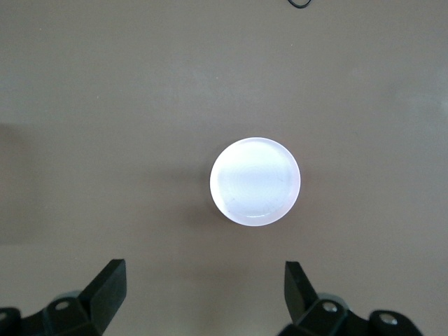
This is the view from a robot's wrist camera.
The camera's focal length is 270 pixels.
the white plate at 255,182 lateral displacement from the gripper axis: Right 8 cm.
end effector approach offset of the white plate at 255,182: 40 cm.
